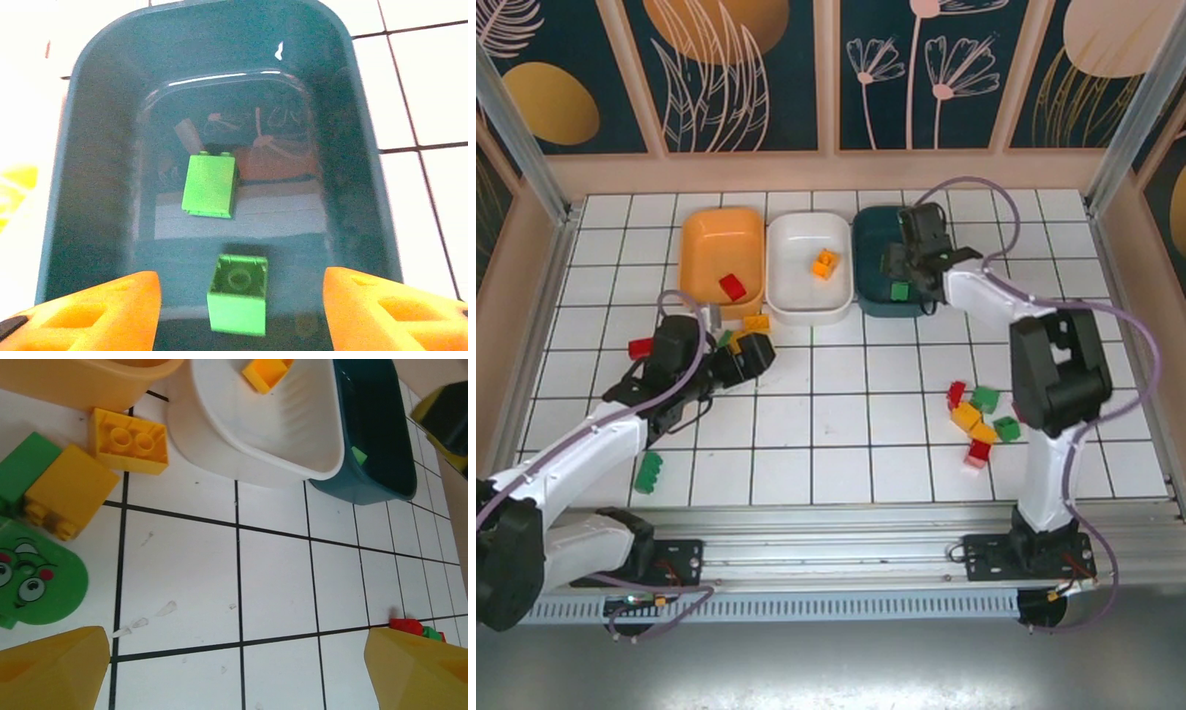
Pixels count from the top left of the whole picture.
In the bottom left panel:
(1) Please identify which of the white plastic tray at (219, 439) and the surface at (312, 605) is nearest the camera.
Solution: the white plastic tray at (219, 439)
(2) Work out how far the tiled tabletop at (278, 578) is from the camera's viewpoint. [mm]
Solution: about 276 millimetres
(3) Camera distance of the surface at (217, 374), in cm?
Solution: about 28.0 centimetres
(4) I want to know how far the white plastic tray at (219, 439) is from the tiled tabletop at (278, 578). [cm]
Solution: about 14.3 centimetres
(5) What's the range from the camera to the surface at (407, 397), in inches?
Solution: about 24.5 inches
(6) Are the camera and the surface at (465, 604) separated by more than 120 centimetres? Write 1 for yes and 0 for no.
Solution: 0
